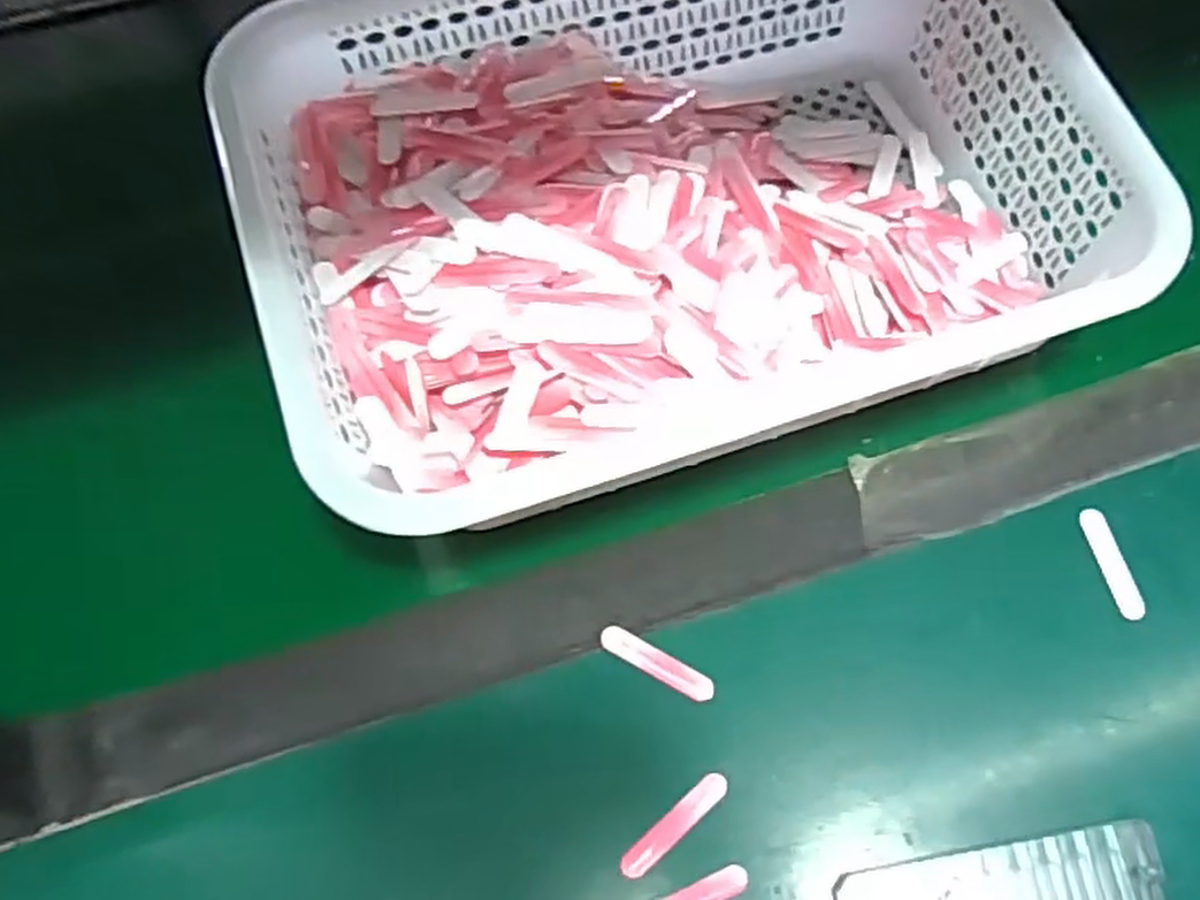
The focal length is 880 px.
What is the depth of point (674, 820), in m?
0.34
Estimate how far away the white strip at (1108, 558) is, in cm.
38.4
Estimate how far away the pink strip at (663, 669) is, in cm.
36.3
